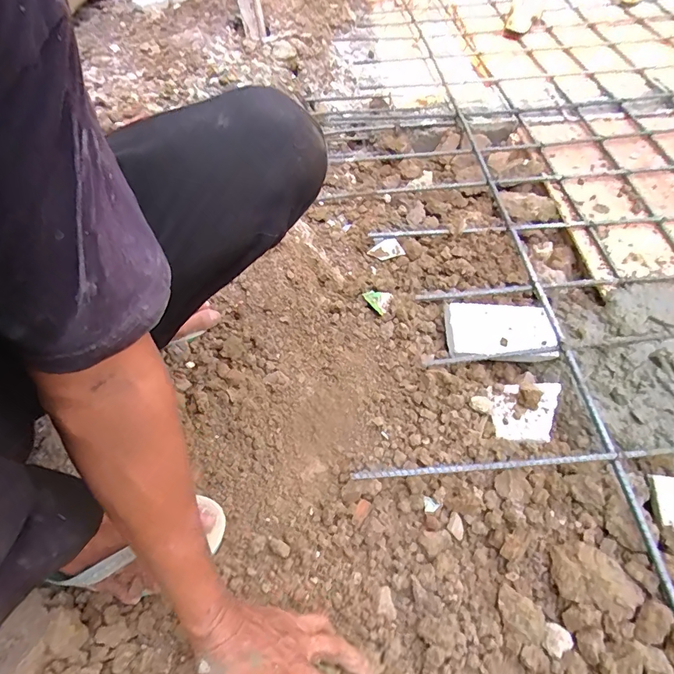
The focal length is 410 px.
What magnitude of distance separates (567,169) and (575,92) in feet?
0.967

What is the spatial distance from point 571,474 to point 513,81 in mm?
1060

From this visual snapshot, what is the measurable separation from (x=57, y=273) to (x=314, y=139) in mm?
222

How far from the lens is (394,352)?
0.765 meters

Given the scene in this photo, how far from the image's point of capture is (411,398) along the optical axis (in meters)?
0.709

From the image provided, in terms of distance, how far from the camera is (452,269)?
85.0 centimetres

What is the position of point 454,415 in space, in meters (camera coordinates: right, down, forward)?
(0.194, 0.130, 0.677)

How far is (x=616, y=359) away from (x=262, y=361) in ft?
1.957

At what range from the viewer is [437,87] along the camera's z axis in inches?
44.19

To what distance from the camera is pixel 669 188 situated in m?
0.931

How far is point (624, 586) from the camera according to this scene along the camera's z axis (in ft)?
1.752

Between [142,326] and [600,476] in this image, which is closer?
[142,326]

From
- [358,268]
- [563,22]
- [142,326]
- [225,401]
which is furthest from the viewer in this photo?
[563,22]

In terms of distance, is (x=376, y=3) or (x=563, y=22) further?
(x=376, y=3)

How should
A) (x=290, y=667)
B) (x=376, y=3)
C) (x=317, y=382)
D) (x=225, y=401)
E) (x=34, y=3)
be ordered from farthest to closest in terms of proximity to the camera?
1. (x=376, y=3)
2. (x=317, y=382)
3. (x=225, y=401)
4. (x=290, y=667)
5. (x=34, y=3)

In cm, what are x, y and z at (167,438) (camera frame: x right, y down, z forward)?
(-12.9, 7.7, 31.3)

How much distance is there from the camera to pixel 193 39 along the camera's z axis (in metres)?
1.128

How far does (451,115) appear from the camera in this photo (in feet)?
3.466

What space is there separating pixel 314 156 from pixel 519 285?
23.00 inches

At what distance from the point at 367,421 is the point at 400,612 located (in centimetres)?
26.8

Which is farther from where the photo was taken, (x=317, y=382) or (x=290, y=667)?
(x=317, y=382)

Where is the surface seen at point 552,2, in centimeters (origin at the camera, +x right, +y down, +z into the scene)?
(70.1, -109.0, 133.9)

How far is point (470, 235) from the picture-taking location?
851 mm
